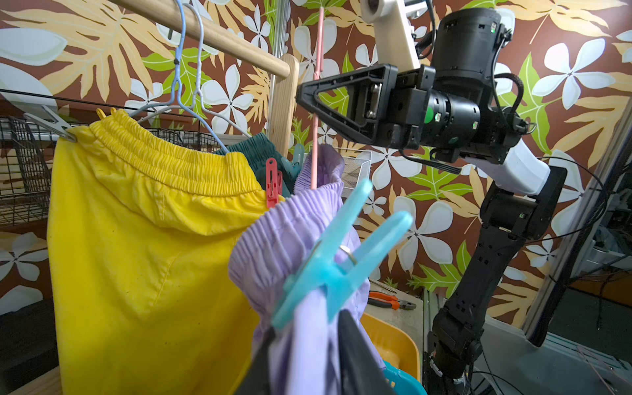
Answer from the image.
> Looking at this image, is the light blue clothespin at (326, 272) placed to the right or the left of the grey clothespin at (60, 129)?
Right.
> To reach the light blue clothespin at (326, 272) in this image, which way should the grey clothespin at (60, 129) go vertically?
Down.
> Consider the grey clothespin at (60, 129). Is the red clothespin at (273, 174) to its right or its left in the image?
Right.
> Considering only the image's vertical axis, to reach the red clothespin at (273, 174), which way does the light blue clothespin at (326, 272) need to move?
Up.
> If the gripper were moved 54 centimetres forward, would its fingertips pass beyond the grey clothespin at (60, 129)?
Yes.
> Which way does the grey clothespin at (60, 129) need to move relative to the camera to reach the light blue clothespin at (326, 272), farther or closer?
Closer.
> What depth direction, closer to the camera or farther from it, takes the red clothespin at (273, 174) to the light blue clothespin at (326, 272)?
Closer.
